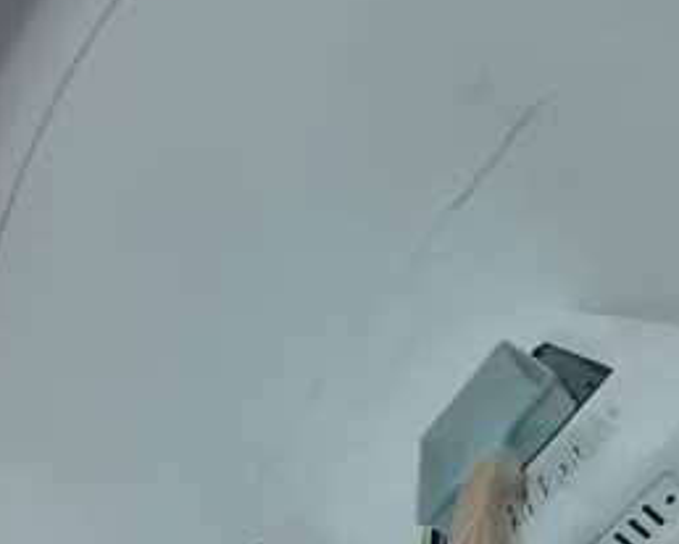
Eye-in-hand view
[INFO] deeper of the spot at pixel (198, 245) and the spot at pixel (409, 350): The spot at pixel (198, 245)
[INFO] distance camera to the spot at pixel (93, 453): 1017 millimetres
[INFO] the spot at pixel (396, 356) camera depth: 828 millimetres
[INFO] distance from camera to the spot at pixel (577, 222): 767 millimetres
